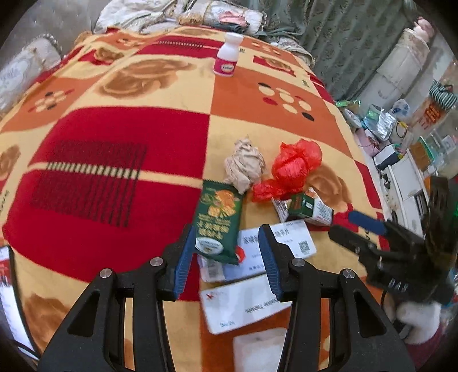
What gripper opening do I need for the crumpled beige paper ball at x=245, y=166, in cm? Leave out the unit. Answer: 4.4
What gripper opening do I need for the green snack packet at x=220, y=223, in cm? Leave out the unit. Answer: 4.3
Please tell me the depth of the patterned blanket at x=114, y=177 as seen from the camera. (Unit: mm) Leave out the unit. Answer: 175
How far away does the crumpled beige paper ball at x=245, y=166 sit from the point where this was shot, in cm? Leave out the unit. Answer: 19.1
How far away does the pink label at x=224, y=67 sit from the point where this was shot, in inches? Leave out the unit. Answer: 12.9
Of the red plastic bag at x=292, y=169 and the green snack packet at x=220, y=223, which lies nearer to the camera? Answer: green snack packet
